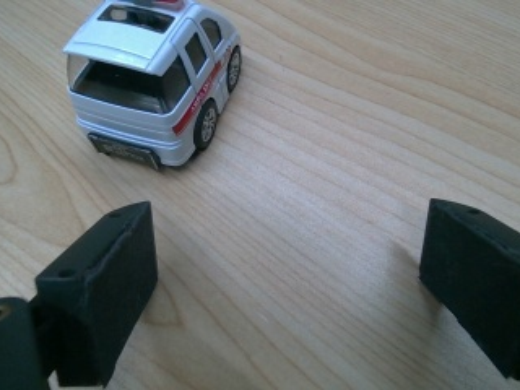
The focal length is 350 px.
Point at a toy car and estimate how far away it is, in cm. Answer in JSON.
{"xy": [156, 77], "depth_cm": 9.6}
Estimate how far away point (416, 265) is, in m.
0.104
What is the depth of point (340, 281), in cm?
10.2
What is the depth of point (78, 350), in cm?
6.1
